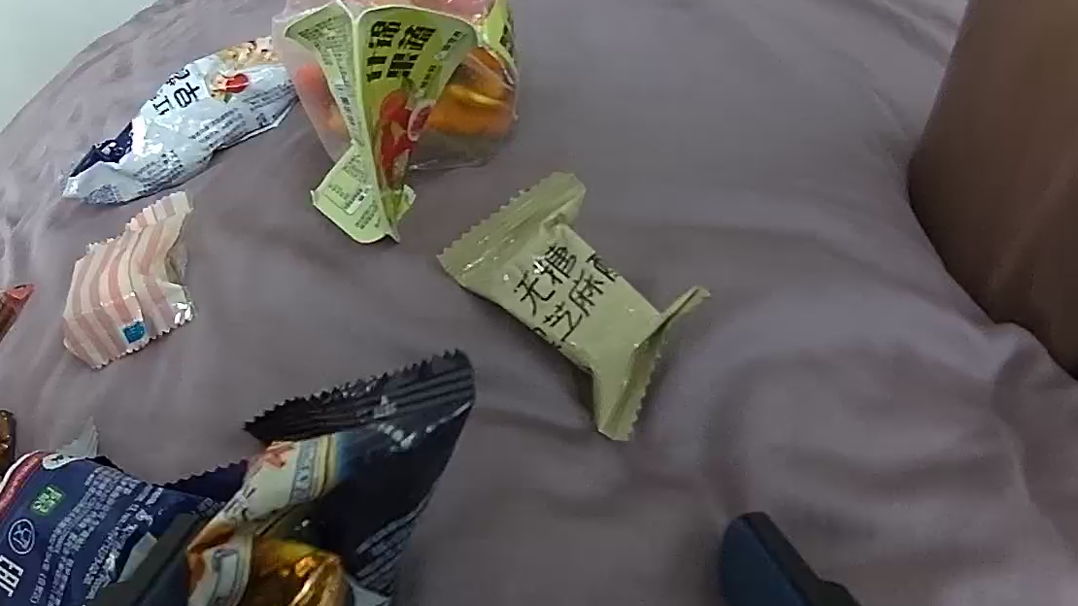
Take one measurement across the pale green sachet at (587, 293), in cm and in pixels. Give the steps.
True size ≈ 5.0 cm
Opposite edges: (503, 205), (656, 365)
Apparent size = √((656 - 503)² + (365 - 205)²) = 221 px
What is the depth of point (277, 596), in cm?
8.9
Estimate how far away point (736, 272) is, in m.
0.140
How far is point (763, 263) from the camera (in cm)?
14.1
